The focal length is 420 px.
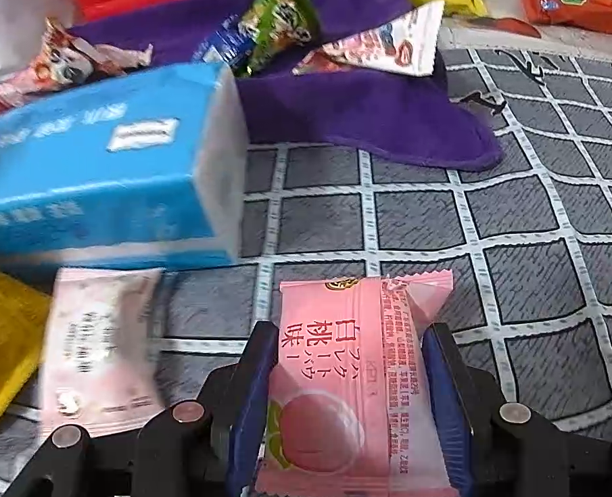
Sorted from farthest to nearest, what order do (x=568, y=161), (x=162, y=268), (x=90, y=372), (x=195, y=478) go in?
(x=568, y=161)
(x=162, y=268)
(x=90, y=372)
(x=195, y=478)

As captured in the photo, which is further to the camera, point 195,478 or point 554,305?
point 554,305

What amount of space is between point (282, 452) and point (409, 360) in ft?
0.126

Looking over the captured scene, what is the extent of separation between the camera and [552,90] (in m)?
0.230

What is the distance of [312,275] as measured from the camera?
163 mm

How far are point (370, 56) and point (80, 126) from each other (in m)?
0.141

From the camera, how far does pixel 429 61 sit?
0.165 metres

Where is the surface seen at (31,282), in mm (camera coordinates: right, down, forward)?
(-135, 18, 172)

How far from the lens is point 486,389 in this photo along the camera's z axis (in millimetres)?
82

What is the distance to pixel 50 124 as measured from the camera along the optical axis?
0.159 m

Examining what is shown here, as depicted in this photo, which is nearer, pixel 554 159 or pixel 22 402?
pixel 22 402

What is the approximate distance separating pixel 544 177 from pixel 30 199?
0.225 m

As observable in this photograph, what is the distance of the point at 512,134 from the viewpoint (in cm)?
20.0

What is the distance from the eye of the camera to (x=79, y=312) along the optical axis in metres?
0.144

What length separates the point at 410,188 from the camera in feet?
0.616

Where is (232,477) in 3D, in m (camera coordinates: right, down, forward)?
(-0.015, 0.043, 0.070)

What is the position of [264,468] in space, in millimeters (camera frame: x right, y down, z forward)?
(-11, 54, 93)

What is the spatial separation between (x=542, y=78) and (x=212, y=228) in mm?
242

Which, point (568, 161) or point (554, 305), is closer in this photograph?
point (554, 305)

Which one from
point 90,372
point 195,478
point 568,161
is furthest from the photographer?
point 568,161

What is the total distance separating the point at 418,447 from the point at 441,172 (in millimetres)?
141

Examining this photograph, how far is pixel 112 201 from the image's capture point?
0.443ft

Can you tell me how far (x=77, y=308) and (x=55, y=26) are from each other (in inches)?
8.82
